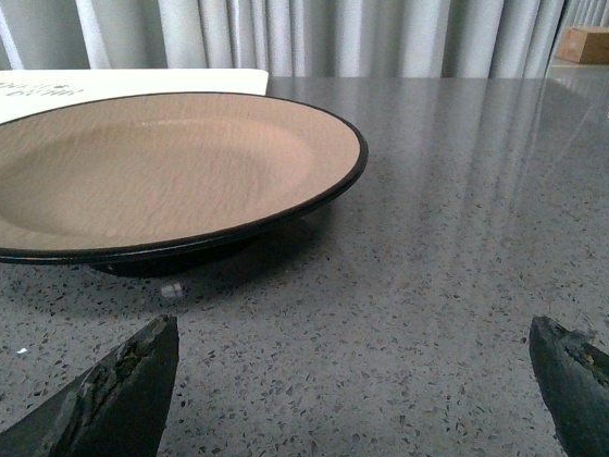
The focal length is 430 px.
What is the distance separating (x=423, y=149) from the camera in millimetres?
375

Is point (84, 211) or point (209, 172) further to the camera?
point (209, 172)

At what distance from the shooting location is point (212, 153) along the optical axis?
0.29 meters

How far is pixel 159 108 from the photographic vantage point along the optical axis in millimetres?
309

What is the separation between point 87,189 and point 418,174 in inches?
8.85

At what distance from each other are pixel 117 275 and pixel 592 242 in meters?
0.26

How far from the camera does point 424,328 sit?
0.18 m

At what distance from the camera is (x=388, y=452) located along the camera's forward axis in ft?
0.44

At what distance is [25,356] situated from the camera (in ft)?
0.55

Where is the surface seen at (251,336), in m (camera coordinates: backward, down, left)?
(-0.176, 0.044, 0.021)

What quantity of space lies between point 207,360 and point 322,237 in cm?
10.1

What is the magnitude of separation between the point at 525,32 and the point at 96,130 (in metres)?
0.60

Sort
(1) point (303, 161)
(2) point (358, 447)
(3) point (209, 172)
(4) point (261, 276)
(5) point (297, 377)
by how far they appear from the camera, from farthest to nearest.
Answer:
(3) point (209, 172), (1) point (303, 161), (4) point (261, 276), (5) point (297, 377), (2) point (358, 447)

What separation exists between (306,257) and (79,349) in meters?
0.11

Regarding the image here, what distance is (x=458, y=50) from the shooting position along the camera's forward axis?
0.66m

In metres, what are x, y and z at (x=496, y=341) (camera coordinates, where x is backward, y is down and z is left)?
(-0.174, 0.046, -0.078)

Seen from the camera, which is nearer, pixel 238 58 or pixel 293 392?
pixel 293 392

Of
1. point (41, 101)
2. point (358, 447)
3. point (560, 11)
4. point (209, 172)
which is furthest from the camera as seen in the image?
point (560, 11)

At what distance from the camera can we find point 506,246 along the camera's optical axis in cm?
23.7

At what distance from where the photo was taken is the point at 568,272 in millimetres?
216

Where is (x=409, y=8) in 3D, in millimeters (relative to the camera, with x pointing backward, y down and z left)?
(-616, -315, -150)

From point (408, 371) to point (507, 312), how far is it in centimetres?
6.0
